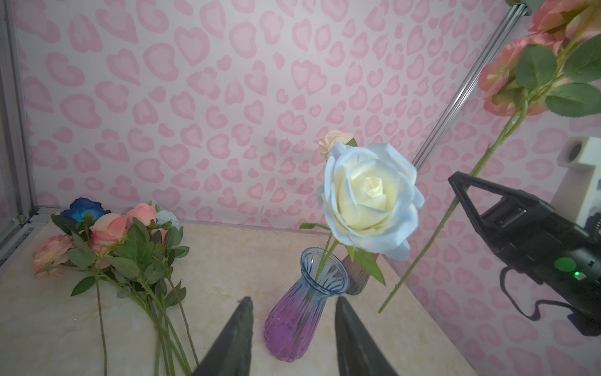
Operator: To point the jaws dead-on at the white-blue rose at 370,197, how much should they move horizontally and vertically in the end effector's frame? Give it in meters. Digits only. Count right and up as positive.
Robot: [0.056, 0.016]
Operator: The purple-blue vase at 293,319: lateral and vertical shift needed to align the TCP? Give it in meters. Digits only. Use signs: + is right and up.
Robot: [0.005, -0.314]
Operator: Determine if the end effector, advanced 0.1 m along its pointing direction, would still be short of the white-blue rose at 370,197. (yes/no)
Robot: no
